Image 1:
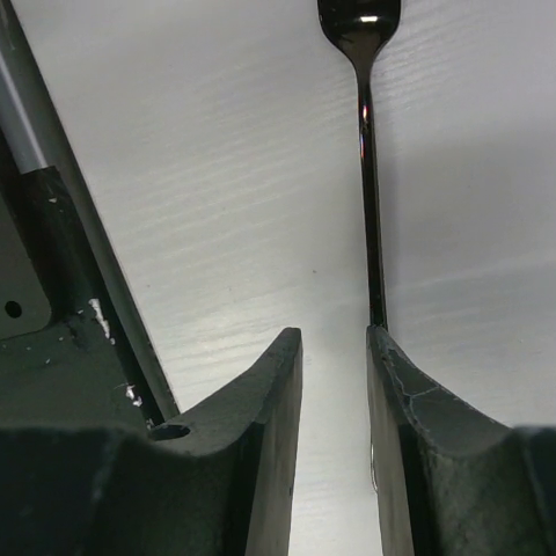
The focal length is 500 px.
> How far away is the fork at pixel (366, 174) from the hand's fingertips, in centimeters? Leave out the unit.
5.0
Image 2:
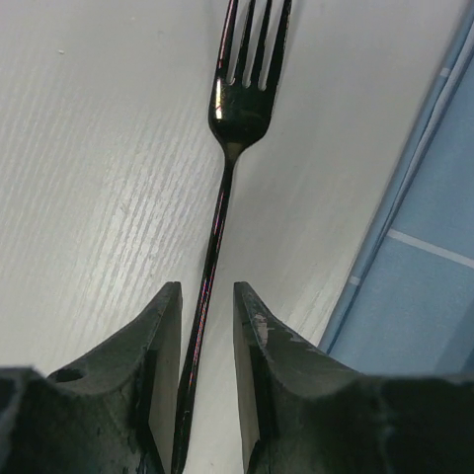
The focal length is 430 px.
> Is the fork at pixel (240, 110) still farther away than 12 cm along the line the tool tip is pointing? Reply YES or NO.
NO.
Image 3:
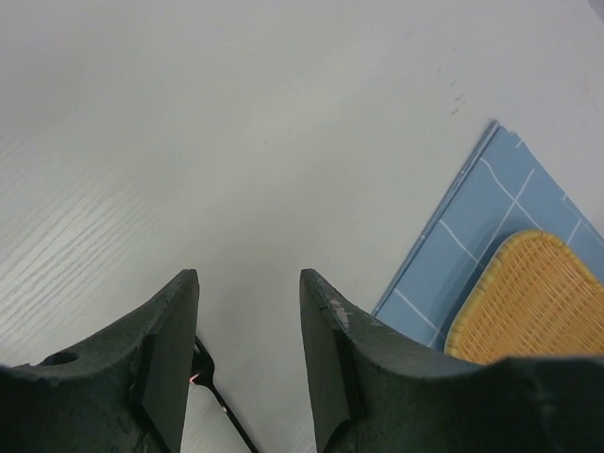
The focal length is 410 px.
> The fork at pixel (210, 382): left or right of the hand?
left
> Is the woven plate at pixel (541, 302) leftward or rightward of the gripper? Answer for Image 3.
right
